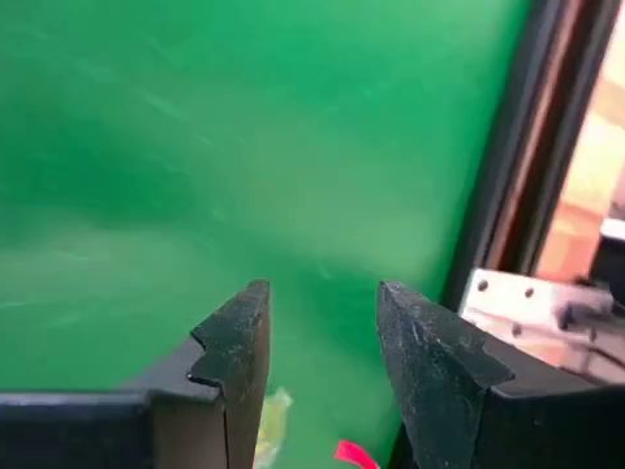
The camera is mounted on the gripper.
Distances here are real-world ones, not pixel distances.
How far is the spot at pixel (241, 401) located from the spot at pixel (236, 334)? Roughly is fine. Say it as you would aloud.
One centimetre
Taking depth into account, what's the distance between the spot at pixel (425, 369) and the spot at pixel (13, 293)? Roughly is fine. Say it as you would aloud.
Eighteen centimetres
Compute the depth of the spot at pixel (363, 446) in camera coordinates. Roughly is fine. Say it as you would aloud.
Thirty centimetres
What's the depth of the spot at pixel (425, 369) in this frame? Roughly is fine. Say it as you would aloud.
Eight centimetres
What is the Euclidean distance between the spot at pixel (363, 446) and the spot at pixel (207, 267)? Roughly is fine. Say it as you would aloud.
Eighteen centimetres
What distance is the spot at pixel (13, 293) from the camera at? Roughly is fine. Say it as you would aloud.
Eighteen centimetres
